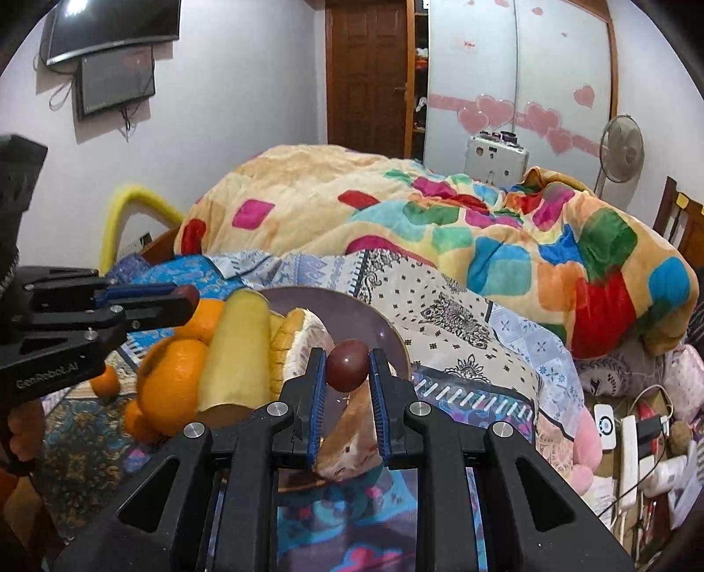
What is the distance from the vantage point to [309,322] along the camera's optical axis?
19.1 cm

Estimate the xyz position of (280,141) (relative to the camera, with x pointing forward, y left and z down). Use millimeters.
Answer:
(1939, 516, -1225)

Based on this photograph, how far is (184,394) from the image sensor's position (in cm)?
11.9

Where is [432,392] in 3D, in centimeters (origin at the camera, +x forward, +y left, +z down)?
(19.1, -6.8, 7.7)

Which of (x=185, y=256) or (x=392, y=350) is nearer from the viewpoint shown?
(x=392, y=350)

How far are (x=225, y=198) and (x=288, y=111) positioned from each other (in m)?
1.800

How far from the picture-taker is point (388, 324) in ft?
0.742

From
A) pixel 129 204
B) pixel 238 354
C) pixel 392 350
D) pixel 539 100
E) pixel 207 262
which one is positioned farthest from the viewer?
pixel 539 100

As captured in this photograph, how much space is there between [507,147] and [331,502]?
5.479 ft

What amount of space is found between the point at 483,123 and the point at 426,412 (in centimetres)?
198.4

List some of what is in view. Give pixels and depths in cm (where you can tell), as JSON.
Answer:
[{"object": "wall screens", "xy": [114, 75]}, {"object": "purple plate", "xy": [352, 312], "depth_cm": 24.8}]

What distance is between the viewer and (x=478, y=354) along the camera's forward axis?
20.6 cm

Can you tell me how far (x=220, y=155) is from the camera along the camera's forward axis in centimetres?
141.0

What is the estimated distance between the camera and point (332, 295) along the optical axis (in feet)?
0.863

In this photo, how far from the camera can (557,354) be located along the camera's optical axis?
316 mm

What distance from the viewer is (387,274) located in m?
0.361

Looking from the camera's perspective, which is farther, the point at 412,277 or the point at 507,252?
the point at 507,252

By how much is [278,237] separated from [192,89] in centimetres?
133.4
